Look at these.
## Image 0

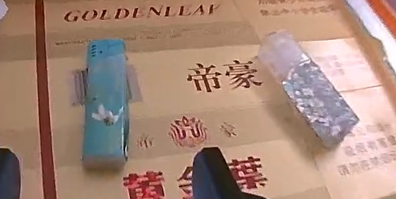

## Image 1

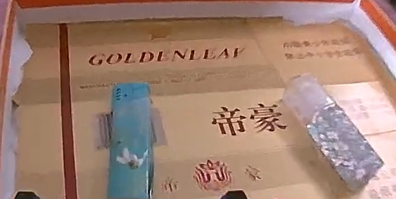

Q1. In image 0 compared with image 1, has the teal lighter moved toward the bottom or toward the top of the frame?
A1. toward the top

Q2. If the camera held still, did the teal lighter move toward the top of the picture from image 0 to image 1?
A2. no

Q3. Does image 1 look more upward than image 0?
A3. yes

